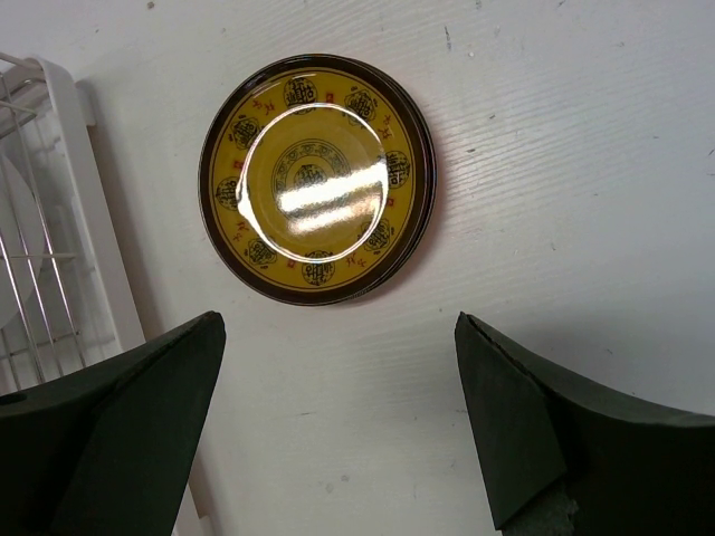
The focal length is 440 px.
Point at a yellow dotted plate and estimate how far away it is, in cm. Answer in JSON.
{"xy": [316, 173], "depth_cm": 27.9}
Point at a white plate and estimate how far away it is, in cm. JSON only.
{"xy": [28, 217], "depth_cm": 32.1}
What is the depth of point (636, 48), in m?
0.229
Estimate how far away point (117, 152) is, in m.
0.352
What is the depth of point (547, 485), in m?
0.080
